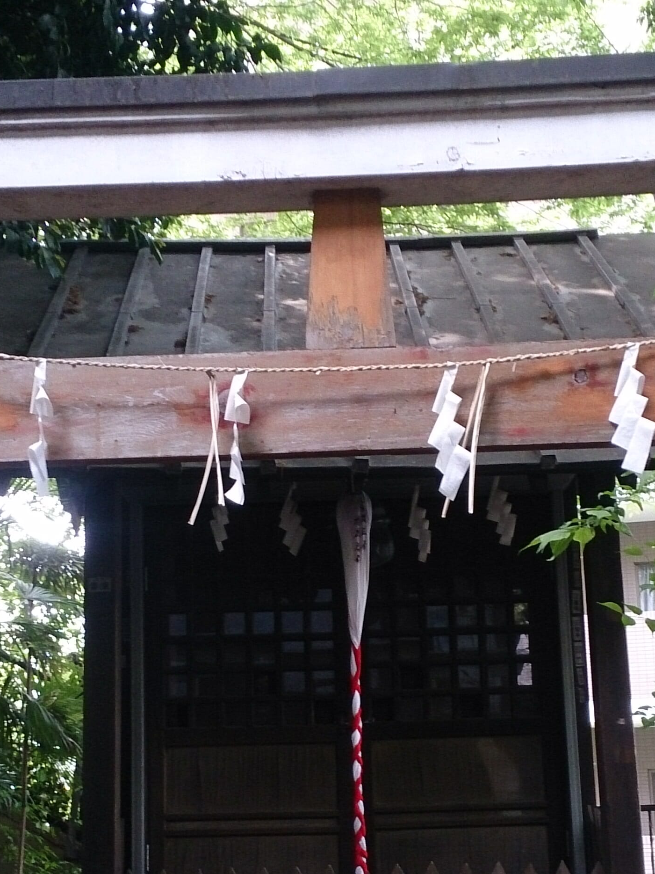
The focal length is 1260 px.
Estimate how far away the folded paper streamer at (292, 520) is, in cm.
723.0
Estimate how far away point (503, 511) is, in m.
7.340
